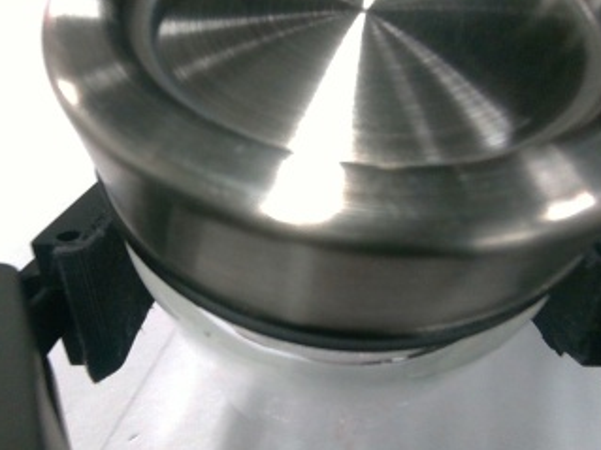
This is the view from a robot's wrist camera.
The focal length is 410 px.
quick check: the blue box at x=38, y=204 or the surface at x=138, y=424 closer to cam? No blue box in view, so I can't say.
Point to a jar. x=355, y=232
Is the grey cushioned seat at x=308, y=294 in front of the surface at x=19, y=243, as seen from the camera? There isn't a grey cushioned seat in this view.
